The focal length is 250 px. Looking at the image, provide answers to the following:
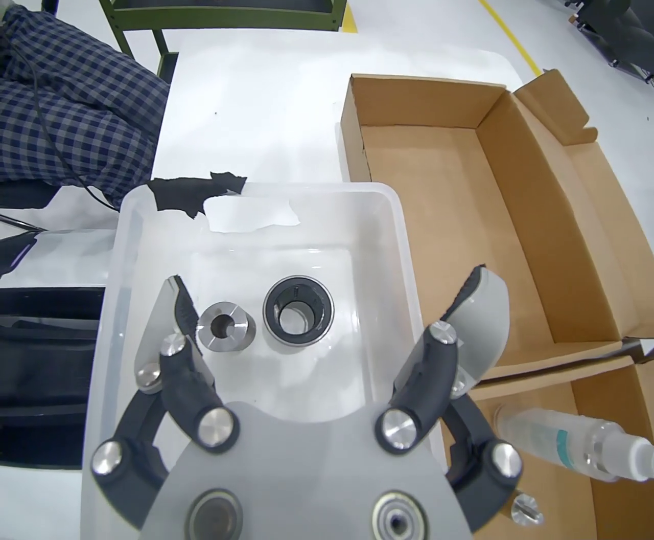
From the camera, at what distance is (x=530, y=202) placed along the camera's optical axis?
0.896 ft

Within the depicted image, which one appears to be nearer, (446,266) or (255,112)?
(446,266)

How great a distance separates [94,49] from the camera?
15.66 inches

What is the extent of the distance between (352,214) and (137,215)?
16.2 cm

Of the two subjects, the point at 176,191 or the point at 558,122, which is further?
the point at 558,122

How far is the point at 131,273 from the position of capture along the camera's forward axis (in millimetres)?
159

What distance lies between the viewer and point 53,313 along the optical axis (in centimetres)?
51.4

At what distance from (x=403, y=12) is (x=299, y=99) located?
2.131m

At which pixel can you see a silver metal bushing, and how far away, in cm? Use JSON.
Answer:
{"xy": [225, 328], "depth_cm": 19.6}

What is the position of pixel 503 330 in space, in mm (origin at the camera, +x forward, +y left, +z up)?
(79, -64, -23)

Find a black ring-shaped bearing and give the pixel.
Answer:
[298,314]

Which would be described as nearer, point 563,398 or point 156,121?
point 563,398

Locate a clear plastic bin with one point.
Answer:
(393, 247)

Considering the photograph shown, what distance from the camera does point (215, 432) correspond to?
0.182ft

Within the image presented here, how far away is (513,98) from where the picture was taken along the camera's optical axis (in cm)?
28.4

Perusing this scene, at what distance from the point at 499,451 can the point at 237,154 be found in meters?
0.344

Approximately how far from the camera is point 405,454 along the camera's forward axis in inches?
2.10

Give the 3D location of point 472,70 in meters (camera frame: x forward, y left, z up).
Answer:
(0.403, -0.282, 0.345)

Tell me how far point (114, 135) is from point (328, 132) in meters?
0.360

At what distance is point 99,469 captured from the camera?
0.060m
